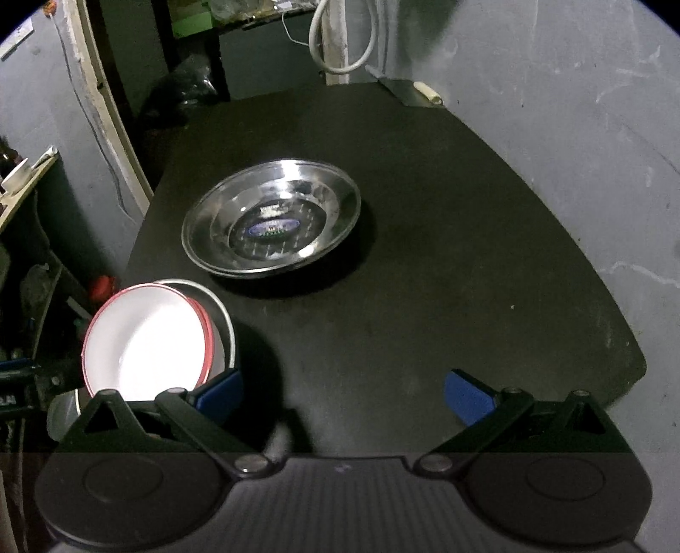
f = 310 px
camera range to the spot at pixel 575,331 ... 8.4 inches.
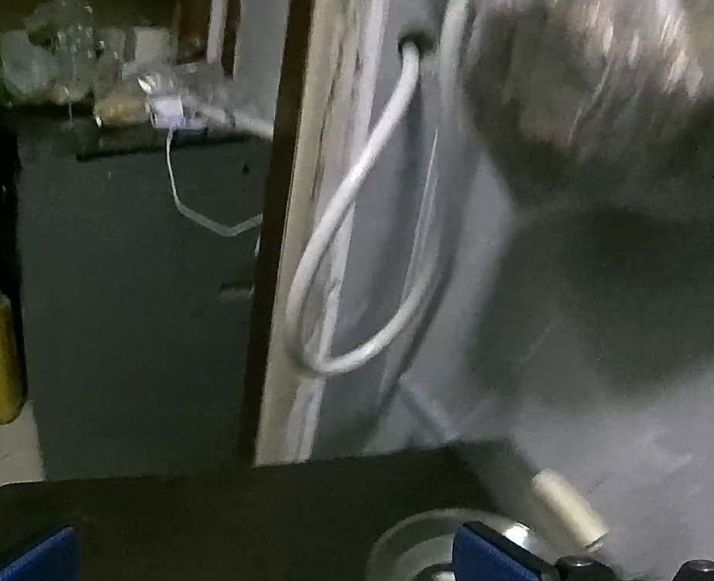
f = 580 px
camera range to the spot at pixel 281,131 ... 28.8 inches.
